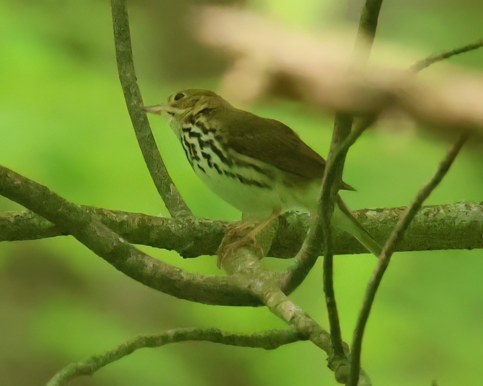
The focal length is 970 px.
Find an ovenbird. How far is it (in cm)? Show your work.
Location: (251, 159)
Opposite edges: (145, 106), (379, 246)
Apparent size = √((379 - 145)² + (246 - 106)²) = 273 px
Real size ≈ 13.2 cm
Distance = focal length × real size / apparent size = 970 × 13.2 / 273 = 46.9 cm
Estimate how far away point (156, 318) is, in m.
0.54
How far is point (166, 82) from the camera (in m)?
0.58
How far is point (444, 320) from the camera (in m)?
0.53
